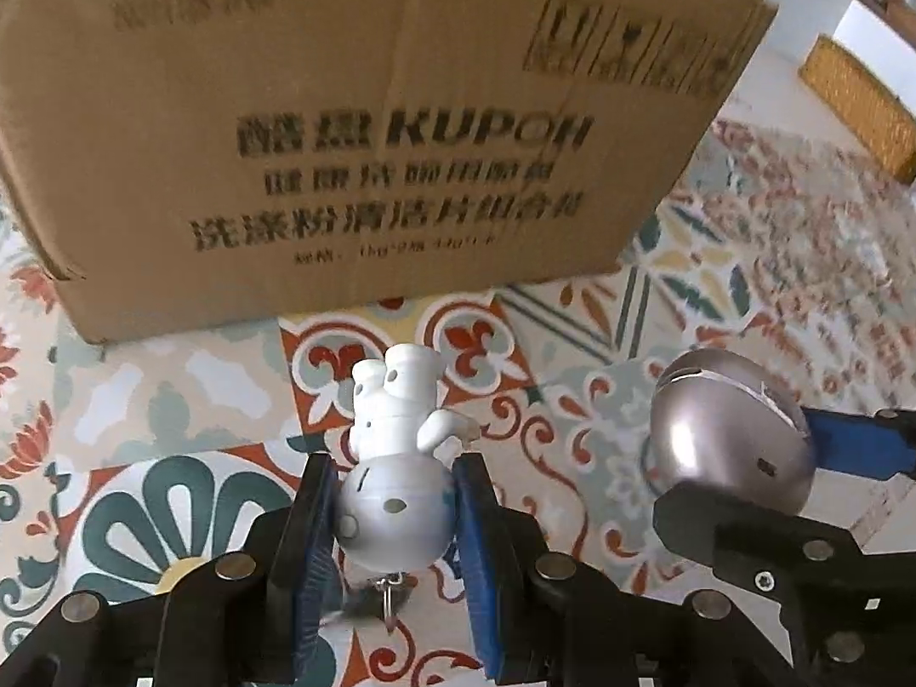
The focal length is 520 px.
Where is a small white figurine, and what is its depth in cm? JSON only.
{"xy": [397, 505], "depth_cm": 9.6}
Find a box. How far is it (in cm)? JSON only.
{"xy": [251, 78], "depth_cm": 10.9}
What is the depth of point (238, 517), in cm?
15.6
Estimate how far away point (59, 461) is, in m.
0.154
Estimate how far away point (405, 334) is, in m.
0.204
